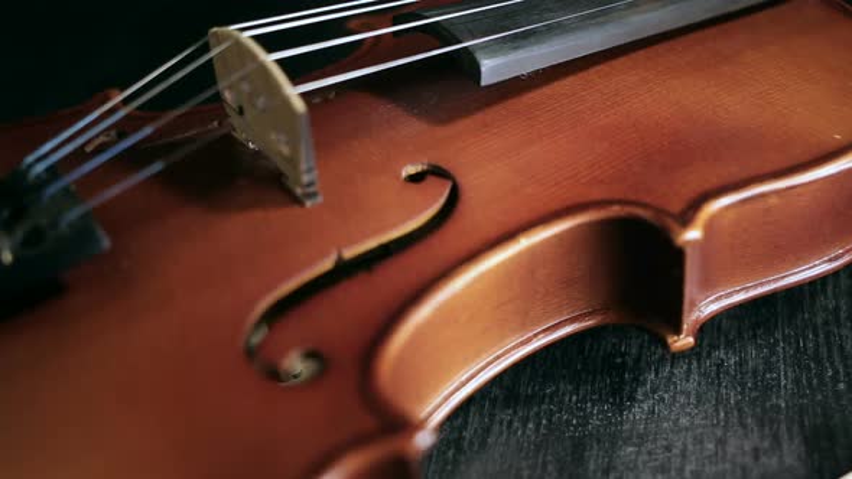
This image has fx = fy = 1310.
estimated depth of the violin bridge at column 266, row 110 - 23.1 cm
